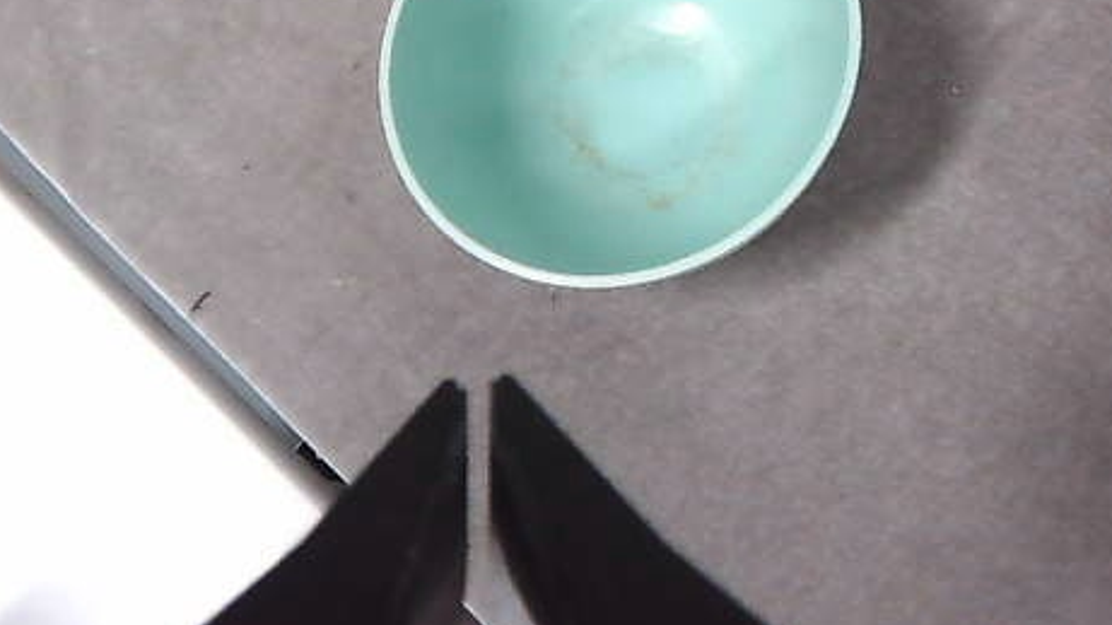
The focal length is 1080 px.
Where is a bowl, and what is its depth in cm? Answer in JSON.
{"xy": [623, 54], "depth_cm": 31.8}
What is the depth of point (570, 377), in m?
0.304
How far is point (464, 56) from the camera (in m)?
0.316
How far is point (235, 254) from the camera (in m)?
0.350
